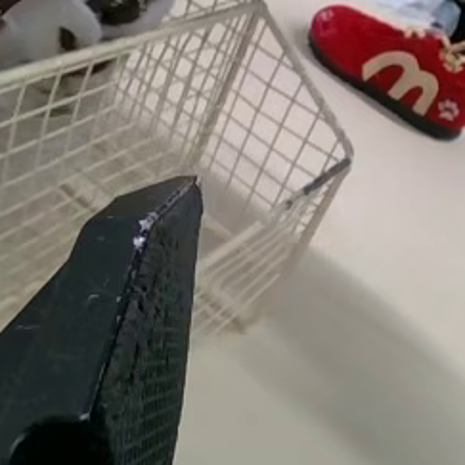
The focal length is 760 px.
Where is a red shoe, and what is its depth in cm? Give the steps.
Pixel: (408, 69)
Opposite edges: (376, 100), (416, 30)
Apparent span = √((416 - 376)² + (100 - 30)²) = 81 px
Physical span ≈ 6.4 cm
Depth = focal length · physical span / apparent span = 760 · 6.4 / 81 = 60.0 cm
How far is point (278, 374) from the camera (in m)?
0.347
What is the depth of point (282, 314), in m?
0.379
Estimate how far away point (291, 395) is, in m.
0.341
